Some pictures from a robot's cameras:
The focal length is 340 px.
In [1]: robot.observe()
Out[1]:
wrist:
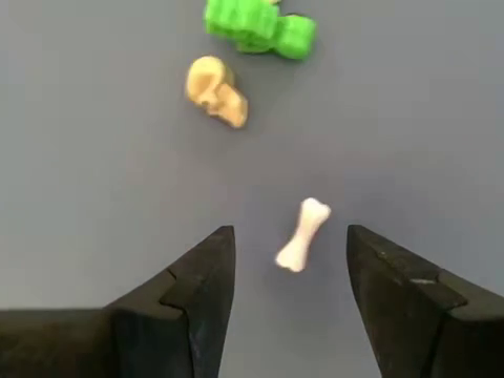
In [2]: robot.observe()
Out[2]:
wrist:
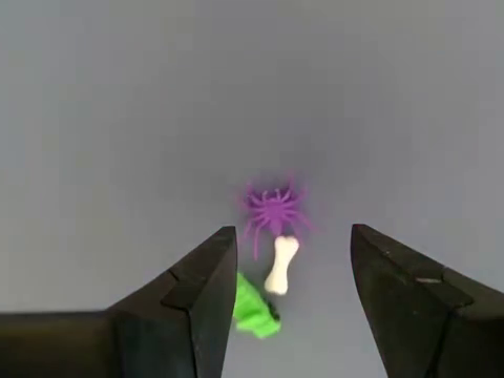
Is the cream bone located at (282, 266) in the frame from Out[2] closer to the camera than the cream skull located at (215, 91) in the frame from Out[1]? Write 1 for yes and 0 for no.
0
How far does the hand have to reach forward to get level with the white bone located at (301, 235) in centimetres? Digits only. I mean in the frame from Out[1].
0.7
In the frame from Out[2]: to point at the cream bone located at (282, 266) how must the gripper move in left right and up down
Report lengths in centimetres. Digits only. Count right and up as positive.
[-0.1, -2.0]
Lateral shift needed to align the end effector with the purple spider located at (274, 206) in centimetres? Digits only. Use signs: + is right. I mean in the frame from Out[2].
-0.5
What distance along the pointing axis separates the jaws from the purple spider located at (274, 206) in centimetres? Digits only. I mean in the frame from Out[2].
2.0
